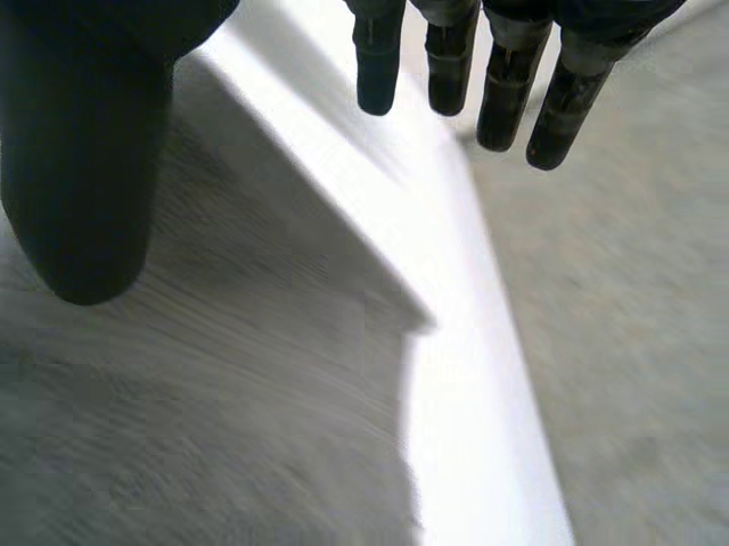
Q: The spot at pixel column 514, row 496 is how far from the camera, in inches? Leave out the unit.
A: 17.5
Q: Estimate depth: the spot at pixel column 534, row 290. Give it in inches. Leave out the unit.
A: 27.0
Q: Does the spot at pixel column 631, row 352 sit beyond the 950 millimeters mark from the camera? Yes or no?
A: no
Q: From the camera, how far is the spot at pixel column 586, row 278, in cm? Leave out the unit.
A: 64.8
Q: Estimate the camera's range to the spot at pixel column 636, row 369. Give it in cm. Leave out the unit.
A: 56.8
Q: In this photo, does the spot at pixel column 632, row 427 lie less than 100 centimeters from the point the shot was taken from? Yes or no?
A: yes
